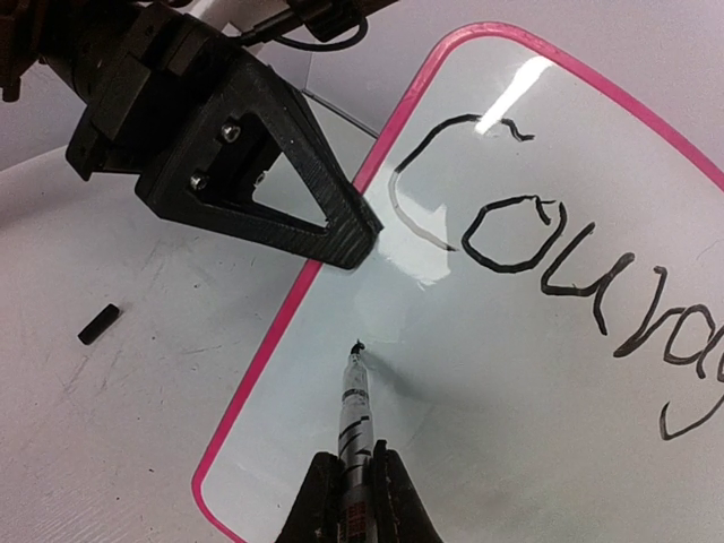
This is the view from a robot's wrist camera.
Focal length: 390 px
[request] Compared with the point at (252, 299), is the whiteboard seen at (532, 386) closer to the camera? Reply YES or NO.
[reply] YES
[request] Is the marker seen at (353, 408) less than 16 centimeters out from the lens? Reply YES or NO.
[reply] YES
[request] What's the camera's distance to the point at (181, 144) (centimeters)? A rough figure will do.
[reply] Around 12 centimeters.
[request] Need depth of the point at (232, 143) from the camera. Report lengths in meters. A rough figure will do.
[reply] Approximately 0.13 meters.
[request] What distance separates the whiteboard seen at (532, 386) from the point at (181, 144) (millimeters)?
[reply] They're about 153 millimeters apart.
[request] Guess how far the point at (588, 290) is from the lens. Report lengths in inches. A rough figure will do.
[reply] The depth is 5 inches.
